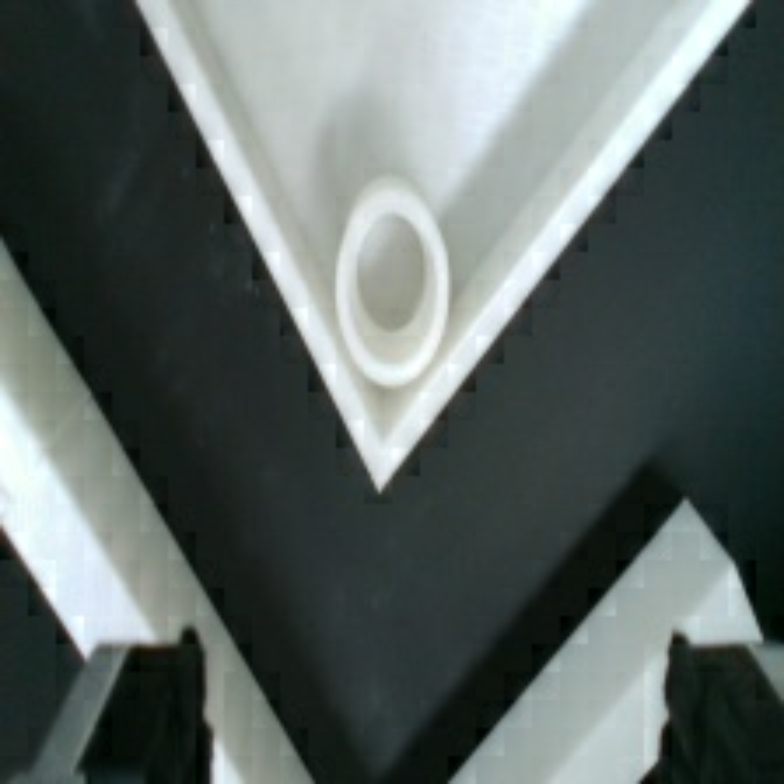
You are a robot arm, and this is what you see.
To fit around the round recessed socket, the fingers should spread 3.2 centimeters.
In this image, the depth of the round recessed socket is roughly 18.4 centimeters.
